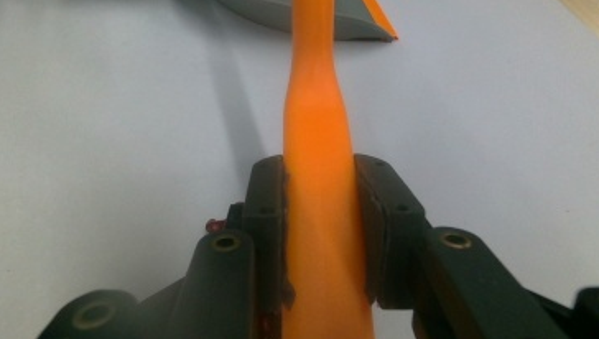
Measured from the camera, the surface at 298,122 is 9 centimetres away.
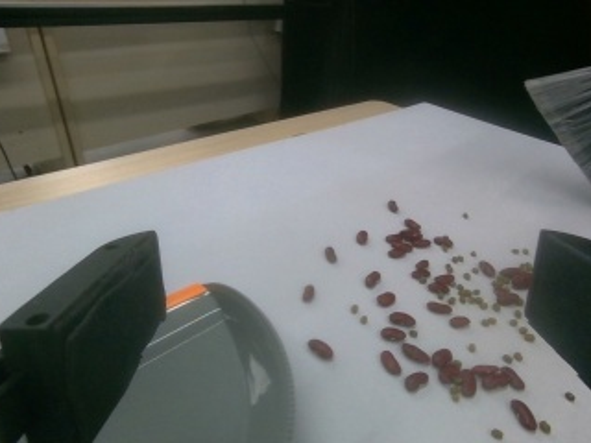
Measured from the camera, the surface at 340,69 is 149 centimetres away.
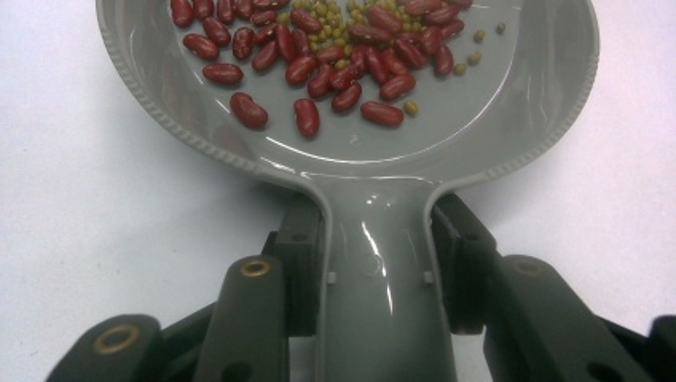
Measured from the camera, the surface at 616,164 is 15 centimetres away.
